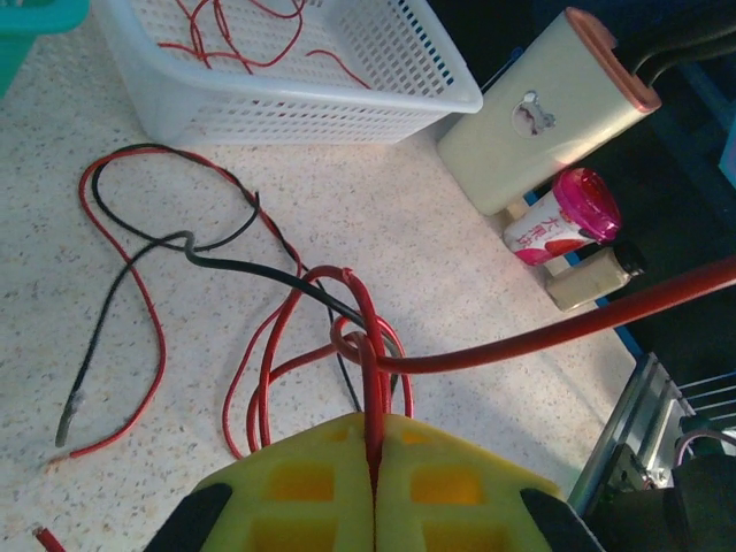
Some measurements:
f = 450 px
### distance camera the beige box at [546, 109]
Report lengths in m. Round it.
0.47 m.

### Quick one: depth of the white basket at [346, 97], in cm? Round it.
32 cm.

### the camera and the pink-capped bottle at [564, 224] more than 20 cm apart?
Yes.

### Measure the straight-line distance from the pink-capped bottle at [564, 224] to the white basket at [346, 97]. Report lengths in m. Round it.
0.30 m.

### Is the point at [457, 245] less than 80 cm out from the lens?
Yes.

